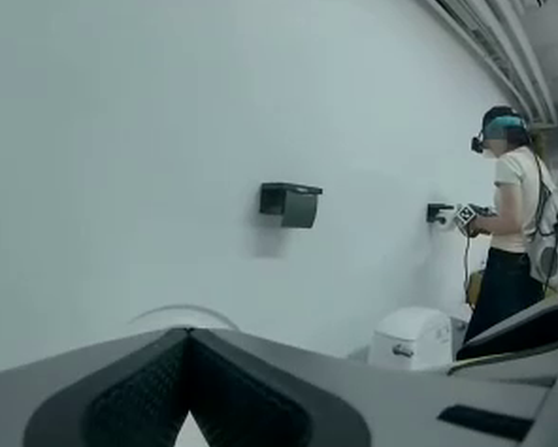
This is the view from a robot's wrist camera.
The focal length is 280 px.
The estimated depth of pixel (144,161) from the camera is 0.684 metres.
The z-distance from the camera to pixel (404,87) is 1.442 metres.
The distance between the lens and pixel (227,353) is 0.093 metres.
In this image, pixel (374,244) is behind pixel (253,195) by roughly 0.393 metres.
